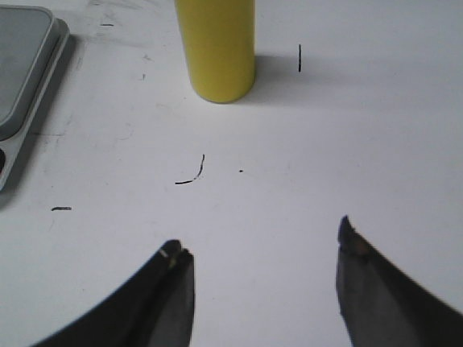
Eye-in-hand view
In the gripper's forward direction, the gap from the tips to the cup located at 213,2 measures 19.9 cm.
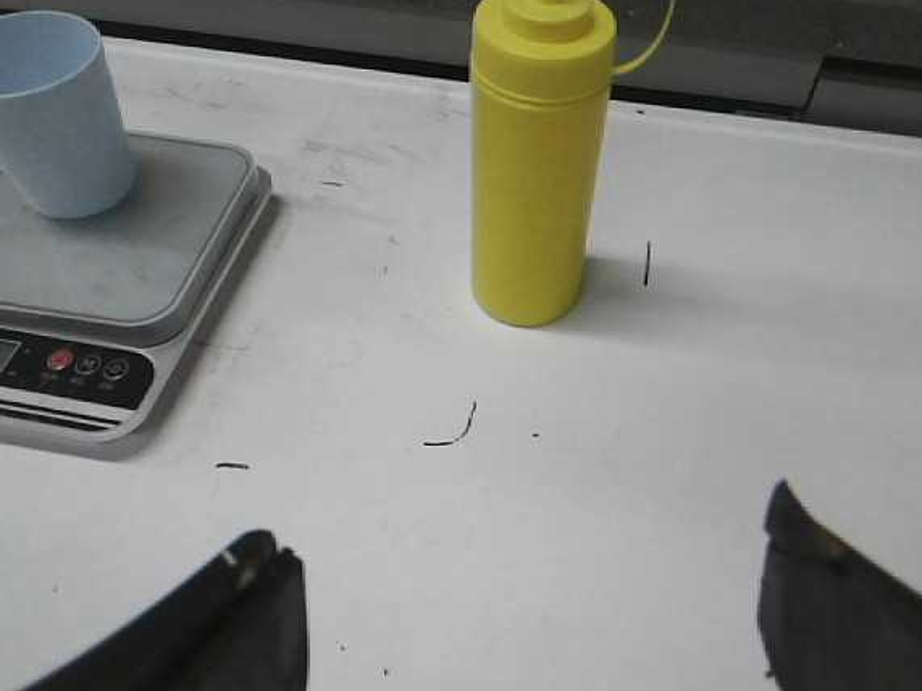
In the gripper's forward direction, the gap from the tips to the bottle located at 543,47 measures 25.0 cm.
